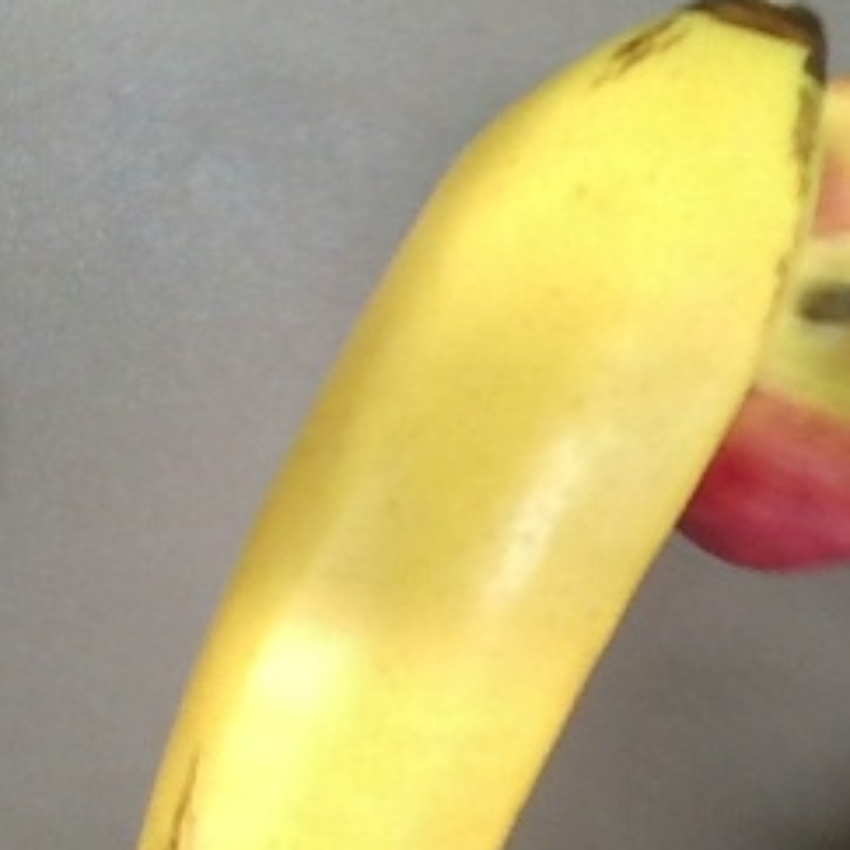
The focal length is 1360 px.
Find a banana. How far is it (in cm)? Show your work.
Position in the image: (540, 376)
Opposite edges: (215, 619), (553, 744)
Apparent size = sqrt((553 - 215)**2 + (744 - 619)**2) = 360 px
Physical size ~ 3.4 cm
Distance from the camera = focal length * physical size / apparent size = 1360 * 3.4 / 360 = 12.8 cm
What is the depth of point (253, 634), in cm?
12.6
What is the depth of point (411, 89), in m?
0.242
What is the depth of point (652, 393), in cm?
11.9
